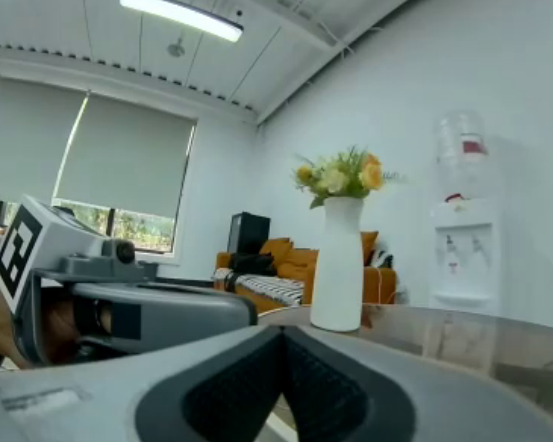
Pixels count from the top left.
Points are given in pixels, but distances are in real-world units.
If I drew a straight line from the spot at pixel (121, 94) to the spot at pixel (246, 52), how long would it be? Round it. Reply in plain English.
About 2.0 m.
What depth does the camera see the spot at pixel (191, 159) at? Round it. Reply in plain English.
Maybe 3.3 m.
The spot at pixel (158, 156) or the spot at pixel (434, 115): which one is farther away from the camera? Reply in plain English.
The farther one is the spot at pixel (158, 156).
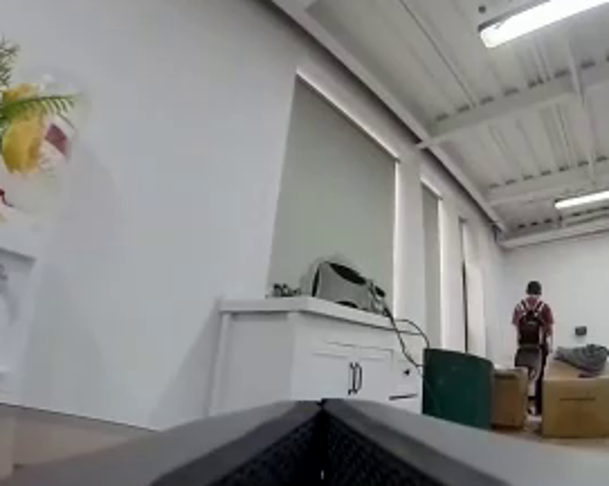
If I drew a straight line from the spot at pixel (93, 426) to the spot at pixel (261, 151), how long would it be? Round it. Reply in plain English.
About 1.6 m.
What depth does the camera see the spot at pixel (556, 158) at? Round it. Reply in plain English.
Maybe 3.5 m.
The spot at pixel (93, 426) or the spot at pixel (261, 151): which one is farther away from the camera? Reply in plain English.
The farther one is the spot at pixel (261, 151).
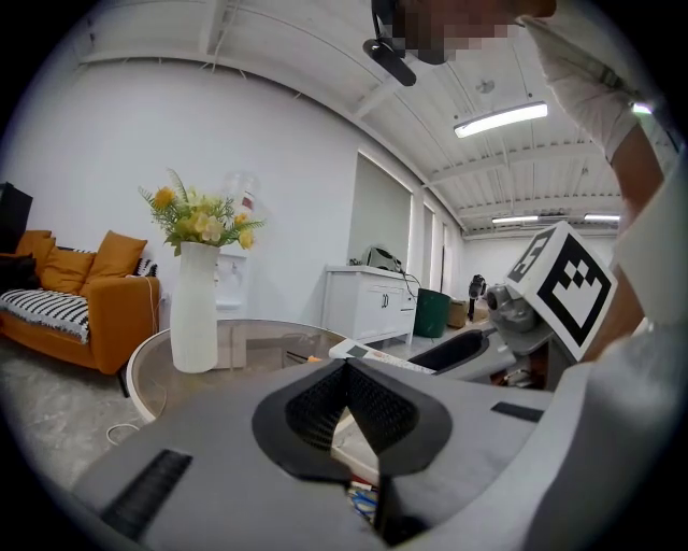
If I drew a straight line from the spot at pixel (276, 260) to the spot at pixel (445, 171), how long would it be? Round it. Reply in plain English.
About 3.3 m.
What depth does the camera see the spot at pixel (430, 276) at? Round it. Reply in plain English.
Maybe 3.4 m.
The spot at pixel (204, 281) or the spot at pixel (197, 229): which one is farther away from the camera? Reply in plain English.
The farther one is the spot at pixel (204, 281).
